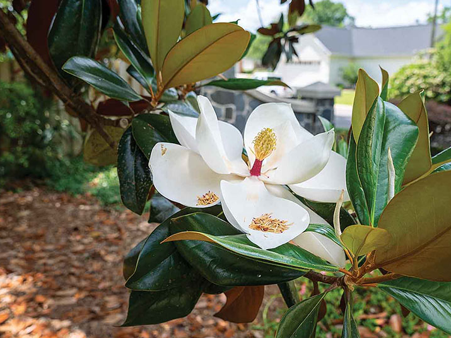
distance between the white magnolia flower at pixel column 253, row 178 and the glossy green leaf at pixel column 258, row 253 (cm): 8.2
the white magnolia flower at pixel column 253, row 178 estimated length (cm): 19.8
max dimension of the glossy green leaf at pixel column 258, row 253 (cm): 17.4
